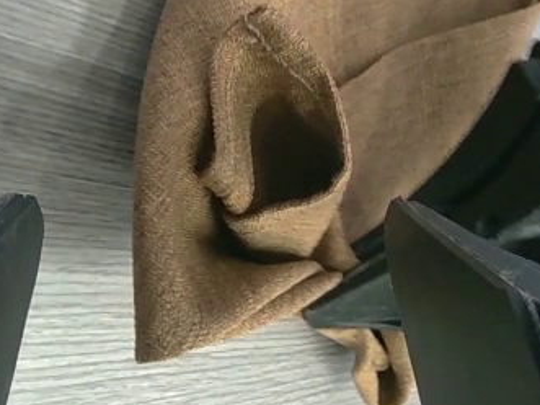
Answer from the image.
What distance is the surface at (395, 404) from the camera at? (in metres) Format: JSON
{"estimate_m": 0.312}

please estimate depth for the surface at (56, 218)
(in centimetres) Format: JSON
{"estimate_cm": 17.7}

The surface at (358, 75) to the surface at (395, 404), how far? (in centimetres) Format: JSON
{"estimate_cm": 15.5}

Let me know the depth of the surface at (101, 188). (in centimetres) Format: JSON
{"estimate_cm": 18.7}

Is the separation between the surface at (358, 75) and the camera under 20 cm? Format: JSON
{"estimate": false}

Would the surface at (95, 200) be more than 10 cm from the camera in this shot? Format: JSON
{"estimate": true}

